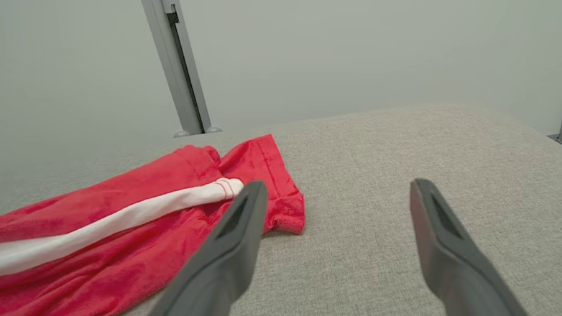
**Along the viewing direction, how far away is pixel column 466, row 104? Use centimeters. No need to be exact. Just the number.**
51

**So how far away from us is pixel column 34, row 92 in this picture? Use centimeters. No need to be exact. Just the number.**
81

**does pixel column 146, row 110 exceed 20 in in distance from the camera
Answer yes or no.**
yes

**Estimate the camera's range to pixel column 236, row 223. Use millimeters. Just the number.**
92

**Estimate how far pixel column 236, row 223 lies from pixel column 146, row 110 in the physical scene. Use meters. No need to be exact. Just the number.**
0.81

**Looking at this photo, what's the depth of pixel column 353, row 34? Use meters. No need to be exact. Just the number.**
0.78

